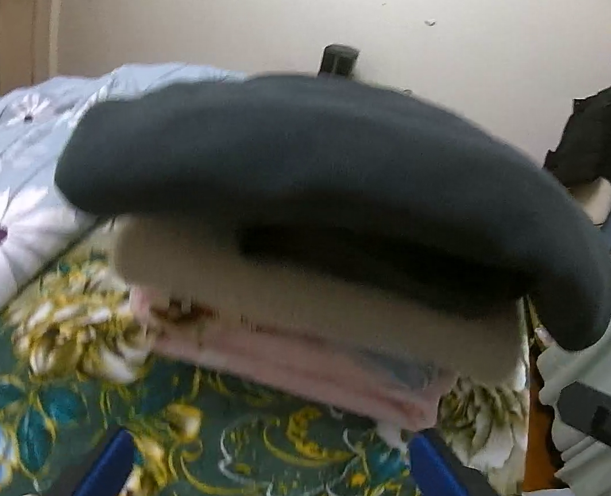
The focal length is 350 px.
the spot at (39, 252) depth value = 32.1 cm.
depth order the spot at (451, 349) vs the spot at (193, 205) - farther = The spot at (451, 349).
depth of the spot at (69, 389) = 23.6 cm.
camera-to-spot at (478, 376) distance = 22.1 cm.
